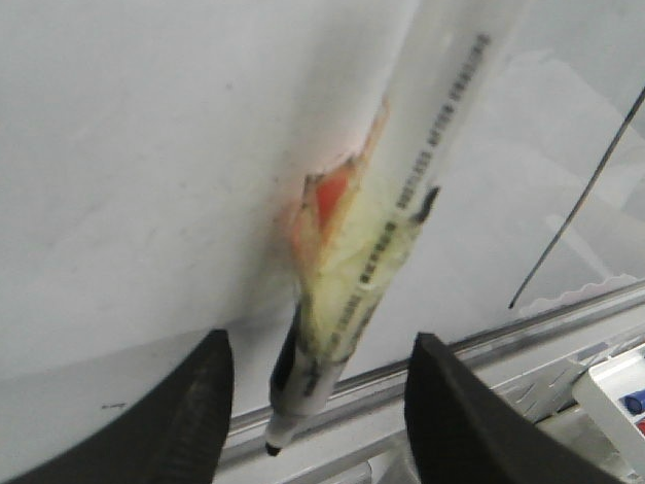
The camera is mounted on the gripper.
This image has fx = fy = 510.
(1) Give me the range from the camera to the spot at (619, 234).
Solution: The spot at (619, 234) sits about 22.3 centimetres away.
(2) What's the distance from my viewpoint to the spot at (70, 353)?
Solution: Its depth is about 10.5 centimetres.
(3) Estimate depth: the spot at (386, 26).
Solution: Somewhere near 8.8 centimetres.
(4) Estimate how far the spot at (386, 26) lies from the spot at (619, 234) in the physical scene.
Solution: About 18.3 centimetres.
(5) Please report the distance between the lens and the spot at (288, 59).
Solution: It's 8.3 centimetres away.
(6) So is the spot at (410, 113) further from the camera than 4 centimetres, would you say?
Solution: yes
